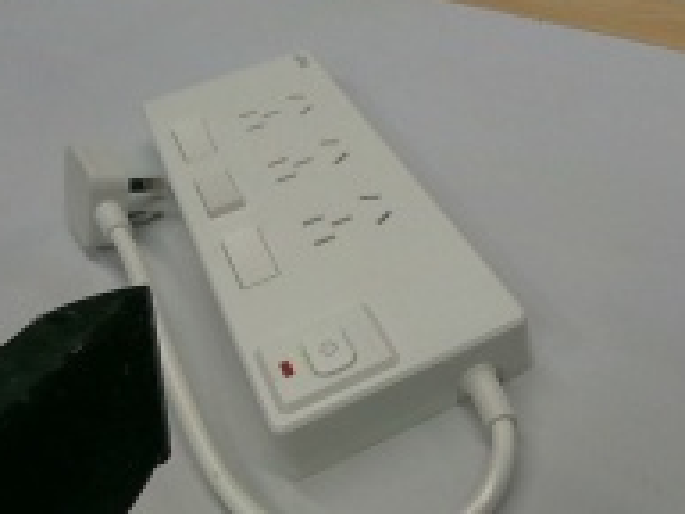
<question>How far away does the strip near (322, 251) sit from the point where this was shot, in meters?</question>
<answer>Estimated at 0.276 meters.</answer>
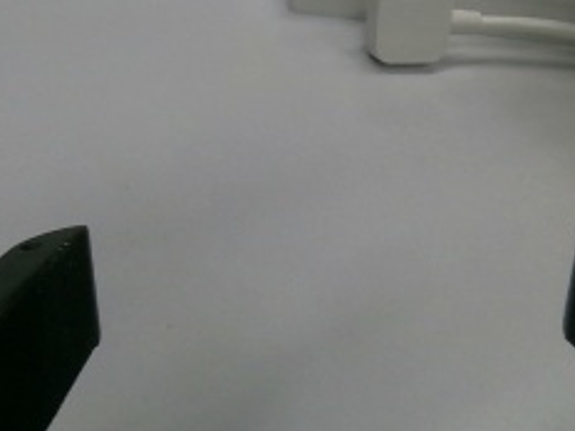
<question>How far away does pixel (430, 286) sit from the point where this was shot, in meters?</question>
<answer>Estimated at 0.181 meters.</answer>
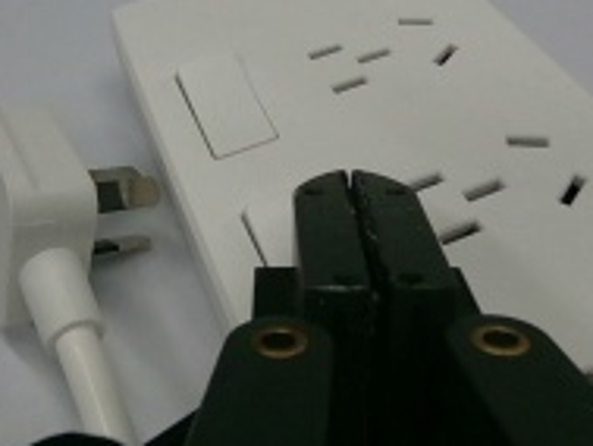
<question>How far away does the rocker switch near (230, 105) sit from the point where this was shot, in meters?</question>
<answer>Estimated at 0.142 meters.</answer>
